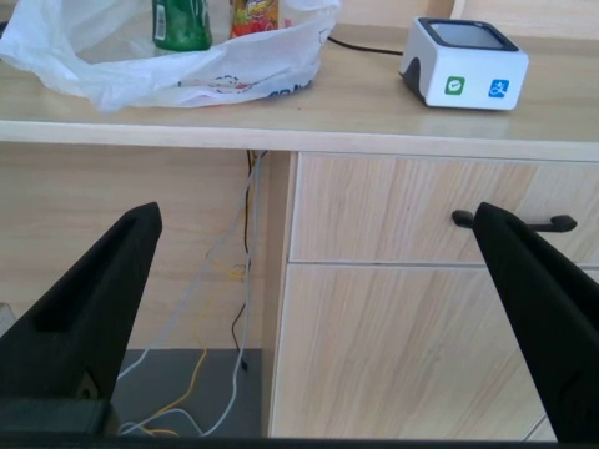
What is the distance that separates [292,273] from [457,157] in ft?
0.694

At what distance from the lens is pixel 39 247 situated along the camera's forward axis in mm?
1004

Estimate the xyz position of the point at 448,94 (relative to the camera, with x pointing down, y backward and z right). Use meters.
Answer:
(-0.130, -0.412, 0.149)

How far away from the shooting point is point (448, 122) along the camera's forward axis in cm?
39.7

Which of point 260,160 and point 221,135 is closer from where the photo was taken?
point 221,135

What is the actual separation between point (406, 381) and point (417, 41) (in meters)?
0.464

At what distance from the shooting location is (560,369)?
3.47 inches

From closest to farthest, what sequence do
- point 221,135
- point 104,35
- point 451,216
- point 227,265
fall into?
point 221,135
point 451,216
point 104,35
point 227,265

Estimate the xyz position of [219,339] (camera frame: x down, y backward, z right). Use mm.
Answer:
(354, -1221, -246)

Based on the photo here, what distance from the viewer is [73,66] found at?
0.299 metres

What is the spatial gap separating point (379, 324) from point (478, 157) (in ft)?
0.840

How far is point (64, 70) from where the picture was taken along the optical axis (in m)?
0.304

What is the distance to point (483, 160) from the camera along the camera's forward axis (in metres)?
0.387

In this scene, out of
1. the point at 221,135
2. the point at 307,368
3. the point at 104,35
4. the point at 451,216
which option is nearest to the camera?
the point at 221,135

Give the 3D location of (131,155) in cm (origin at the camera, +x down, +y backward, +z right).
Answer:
(-14.6, -85.4, -35.7)

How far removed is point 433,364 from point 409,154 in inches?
14.25

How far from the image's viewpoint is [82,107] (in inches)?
14.15

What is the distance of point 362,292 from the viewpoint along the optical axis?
1.617 feet

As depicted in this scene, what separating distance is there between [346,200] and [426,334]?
0.267m

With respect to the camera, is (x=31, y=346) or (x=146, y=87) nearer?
(x=31, y=346)

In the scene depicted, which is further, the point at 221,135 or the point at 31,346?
the point at 221,135

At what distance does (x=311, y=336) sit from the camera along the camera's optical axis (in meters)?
0.533

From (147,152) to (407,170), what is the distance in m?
0.637
